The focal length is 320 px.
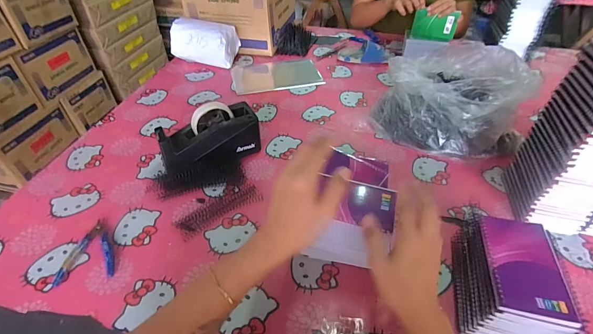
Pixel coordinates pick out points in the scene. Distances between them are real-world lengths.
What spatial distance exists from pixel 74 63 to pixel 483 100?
7.265 feet

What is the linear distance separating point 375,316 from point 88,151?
2.253 feet

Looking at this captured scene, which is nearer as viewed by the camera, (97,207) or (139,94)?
(97,207)

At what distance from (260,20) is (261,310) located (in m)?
0.857

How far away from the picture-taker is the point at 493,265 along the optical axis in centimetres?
38.6

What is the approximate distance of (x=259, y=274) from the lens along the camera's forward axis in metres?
0.331

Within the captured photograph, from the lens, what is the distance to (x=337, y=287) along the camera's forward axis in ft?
1.591

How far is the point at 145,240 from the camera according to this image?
1.792ft

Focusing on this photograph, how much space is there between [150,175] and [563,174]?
73.1 centimetres

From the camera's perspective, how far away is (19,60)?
5.303ft

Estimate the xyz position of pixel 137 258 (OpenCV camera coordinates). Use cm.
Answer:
(-25.9, 14.8, 52.0)

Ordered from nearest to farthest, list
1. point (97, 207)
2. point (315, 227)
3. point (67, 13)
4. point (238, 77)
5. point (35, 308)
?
point (315, 227), point (35, 308), point (97, 207), point (238, 77), point (67, 13)

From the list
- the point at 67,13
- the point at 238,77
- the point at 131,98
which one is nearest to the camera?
the point at 131,98

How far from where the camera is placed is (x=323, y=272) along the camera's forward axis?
1.642 feet

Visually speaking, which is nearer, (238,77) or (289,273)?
(289,273)

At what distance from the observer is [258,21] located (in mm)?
1000

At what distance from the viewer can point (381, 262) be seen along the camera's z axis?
0.356 meters

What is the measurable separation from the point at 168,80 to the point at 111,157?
35.3 centimetres

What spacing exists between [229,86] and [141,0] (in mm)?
2022

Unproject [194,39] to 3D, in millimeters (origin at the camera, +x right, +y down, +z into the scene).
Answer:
(-310, -384, 967)

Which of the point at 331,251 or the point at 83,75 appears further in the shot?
the point at 83,75

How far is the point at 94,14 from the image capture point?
203.8 cm

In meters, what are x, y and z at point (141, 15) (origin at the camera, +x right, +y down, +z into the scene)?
(-1.176, -1.149, 2.430)
